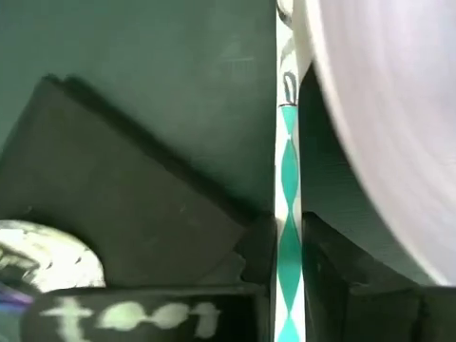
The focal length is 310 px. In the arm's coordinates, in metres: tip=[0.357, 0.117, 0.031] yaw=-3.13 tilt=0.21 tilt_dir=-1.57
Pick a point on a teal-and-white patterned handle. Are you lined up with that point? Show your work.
Teal-and-white patterned handle: pixel (288, 205)
Where the gripper would land: (286, 207)
Error right in the image ≈ -0.003 m
Error up in the image ≈ 0.012 m
Image right, in the arm's axes = (cos(yaw), sin(yaw)) = (cos(-3.13), sin(-3.13)) = (-1.000, -0.012)
Image up, in the arm's axes = (-sin(yaw), cos(yaw)) = (0.012, -1.000)
Move = error right · image right + error up · image up = -0.003 · (-1.000, -0.012) + 0.012 · (0.012, -1.000) = (0.003, -0.012) m
Goal = tip + move = (0.357, 0.117) + (0.003, -0.012) = (0.360, 0.105) m
Length of the move = √(0.003² + (-0.012)²) = 0.012 m
Lined up (within 0.02 m)? 0.012 < 0.02, so yes
